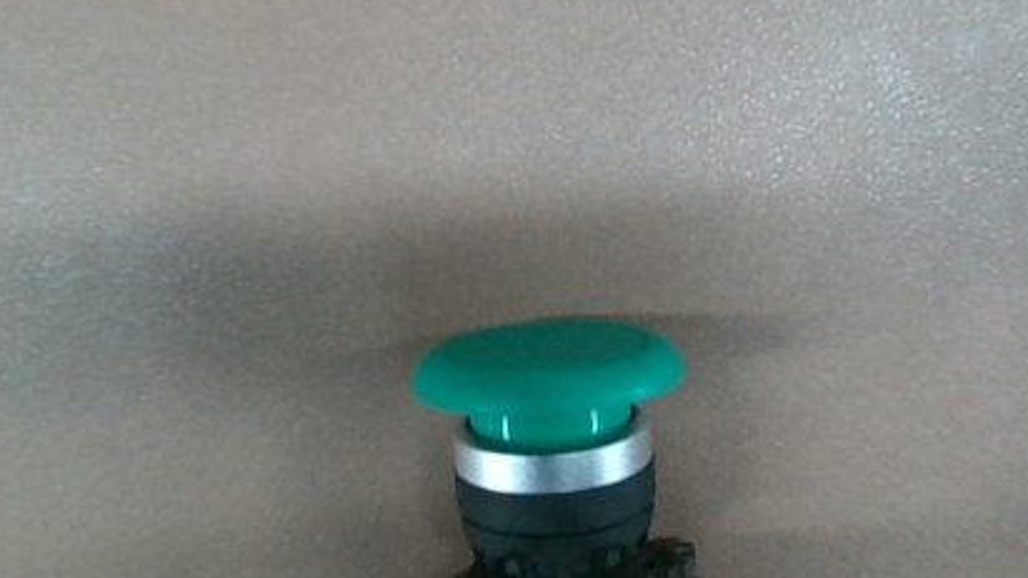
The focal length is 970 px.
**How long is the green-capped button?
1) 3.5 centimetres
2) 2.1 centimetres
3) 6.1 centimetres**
1)

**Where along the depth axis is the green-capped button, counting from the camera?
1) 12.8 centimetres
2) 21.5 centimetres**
1)

